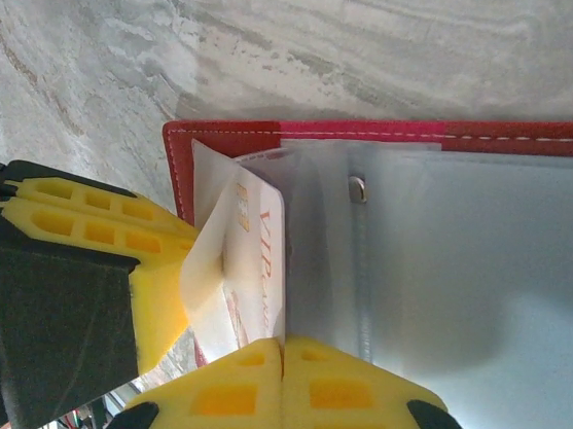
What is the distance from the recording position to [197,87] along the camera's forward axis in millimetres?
128

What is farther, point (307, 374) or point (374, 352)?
point (374, 352)

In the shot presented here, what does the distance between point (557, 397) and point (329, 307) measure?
5.2 centimetres

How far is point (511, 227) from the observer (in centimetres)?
7.6

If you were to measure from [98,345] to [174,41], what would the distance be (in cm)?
9.5

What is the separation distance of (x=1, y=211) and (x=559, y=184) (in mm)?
120

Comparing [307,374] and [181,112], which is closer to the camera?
[307,374]

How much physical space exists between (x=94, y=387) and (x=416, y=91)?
0.11m

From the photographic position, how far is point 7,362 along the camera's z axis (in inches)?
3.76

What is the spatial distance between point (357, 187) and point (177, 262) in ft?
0.18

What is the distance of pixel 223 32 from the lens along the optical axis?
11.3 centimetres

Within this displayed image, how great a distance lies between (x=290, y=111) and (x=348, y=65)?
0.02 m

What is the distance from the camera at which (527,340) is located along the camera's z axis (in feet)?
0.26

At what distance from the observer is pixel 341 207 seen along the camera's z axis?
99 millimetres

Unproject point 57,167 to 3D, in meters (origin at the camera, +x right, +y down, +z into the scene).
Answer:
(-0.139, -0.029, 0.238)

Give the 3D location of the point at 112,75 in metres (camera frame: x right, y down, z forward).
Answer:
(-0.071, -0.057, 0.161)

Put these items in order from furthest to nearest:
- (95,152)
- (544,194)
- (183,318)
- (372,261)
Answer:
(95,152)
(183,318)
(372,261)
(544,194)

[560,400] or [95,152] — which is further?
[95,152]

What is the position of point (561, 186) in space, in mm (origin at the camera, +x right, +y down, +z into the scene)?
(47, -5, 68)

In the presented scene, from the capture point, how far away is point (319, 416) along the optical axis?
6.0cm

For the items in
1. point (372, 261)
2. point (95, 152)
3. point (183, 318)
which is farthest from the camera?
point (95, 152)

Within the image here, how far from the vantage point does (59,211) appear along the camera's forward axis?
10.8 cm

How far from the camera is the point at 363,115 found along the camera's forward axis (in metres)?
0.09
